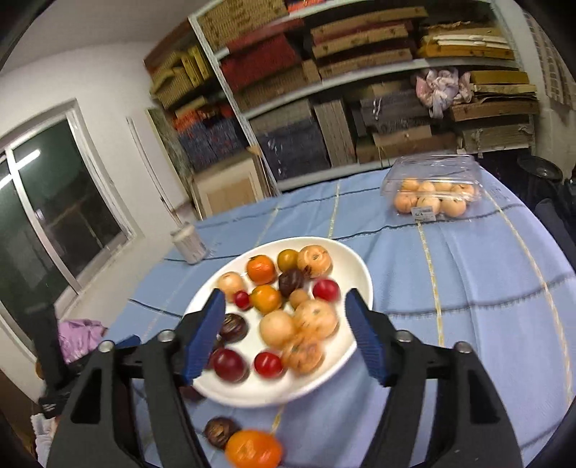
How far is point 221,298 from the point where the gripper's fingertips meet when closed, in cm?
4.0

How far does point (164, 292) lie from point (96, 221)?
3.823ft

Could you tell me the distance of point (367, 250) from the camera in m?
0.308

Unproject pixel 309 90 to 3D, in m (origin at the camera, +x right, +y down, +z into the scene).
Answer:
(0.138, -0.799, 1.015)

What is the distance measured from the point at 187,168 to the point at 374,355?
182.4 centimetres

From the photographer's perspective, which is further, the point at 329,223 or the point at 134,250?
the point at 134,250

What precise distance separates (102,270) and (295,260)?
1.341m

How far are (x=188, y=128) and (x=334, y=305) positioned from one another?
5.575 ft

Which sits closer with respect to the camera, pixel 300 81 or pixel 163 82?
pixel 300 81

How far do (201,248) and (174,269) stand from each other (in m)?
0.102

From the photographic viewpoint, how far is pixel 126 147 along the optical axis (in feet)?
3.778

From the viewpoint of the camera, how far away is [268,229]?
1.611 feet

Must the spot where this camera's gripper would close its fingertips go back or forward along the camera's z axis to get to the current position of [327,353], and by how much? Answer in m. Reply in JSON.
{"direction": "forward", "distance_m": 0.065}

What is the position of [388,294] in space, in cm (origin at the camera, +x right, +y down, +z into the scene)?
(12.1, 6.7, 23.0)

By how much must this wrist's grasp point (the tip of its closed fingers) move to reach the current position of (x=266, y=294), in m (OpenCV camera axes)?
(-0.022, 0.032, 0.130)

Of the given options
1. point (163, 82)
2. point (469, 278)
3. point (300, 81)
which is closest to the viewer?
point (469, 278)

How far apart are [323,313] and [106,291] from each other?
4.583 feet

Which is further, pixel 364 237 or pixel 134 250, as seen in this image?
pixel 134 250

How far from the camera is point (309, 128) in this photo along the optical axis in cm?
117.9

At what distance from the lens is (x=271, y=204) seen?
0.600 m

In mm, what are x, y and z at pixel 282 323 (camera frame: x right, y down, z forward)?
(-2, 89, 216)

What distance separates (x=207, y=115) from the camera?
1453mm

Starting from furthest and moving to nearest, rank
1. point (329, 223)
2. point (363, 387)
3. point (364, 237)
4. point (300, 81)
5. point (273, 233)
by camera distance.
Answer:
point (300, 81) > point (273, 233) > point (329, 223) > point (364, 237) > point (363, 387)

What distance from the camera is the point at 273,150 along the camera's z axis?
4.332 ft

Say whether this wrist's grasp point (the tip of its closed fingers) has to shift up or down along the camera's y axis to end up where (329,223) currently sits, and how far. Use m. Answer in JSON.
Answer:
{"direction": "up", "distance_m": 0.061}

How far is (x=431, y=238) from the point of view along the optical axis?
267mm

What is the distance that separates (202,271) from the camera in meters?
0.452
